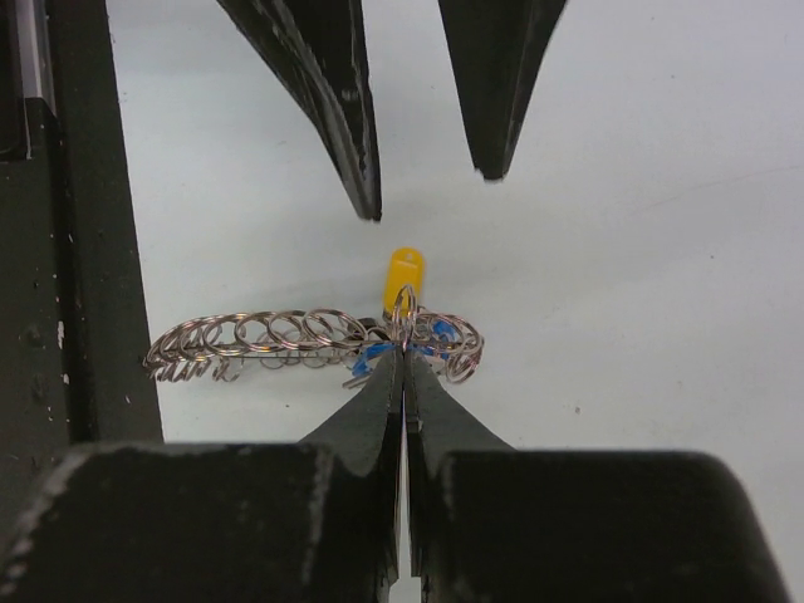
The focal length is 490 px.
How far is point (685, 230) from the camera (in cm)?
39.0
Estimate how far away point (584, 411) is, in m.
0.324
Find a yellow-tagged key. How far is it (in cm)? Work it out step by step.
Pixel: (406, 269)
Edge pixels: (387, 279), (421, 285)
Size in pixels = sqrt((421 - 387)**2 + (285 - 279)**2) = 35 px
Physical size ~ 2.2 cm
Distance = focal length * physical size / size in pixels = 490 * 2.2 / 35 = 30.8 cm
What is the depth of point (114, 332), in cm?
27.7
